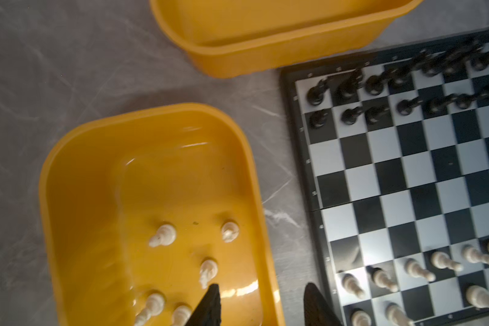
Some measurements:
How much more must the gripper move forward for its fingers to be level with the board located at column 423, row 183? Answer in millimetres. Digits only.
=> 130
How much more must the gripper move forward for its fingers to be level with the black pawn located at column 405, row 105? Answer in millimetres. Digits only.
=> 160
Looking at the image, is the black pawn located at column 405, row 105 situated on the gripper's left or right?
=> right
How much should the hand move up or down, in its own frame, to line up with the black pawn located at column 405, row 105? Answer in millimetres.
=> up 56
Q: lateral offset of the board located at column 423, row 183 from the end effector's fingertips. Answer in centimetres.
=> right 17.4
